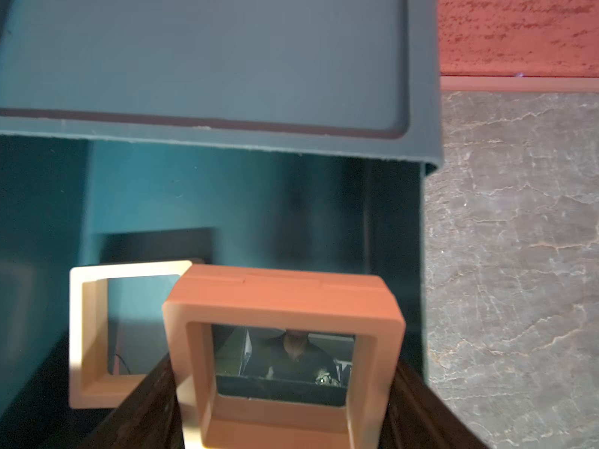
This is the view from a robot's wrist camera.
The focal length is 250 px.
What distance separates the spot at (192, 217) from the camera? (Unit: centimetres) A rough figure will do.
Approximately 15 centimetres.
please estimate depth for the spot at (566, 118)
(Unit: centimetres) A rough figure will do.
Approximately 36 centimetres.
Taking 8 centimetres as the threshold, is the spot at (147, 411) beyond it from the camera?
No.
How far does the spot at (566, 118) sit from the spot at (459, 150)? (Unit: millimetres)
Approximately 148 millimetres.
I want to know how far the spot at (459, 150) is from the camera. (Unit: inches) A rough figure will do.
Approximately 13 inches.
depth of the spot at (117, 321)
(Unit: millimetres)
Approximately 144 millimetres.
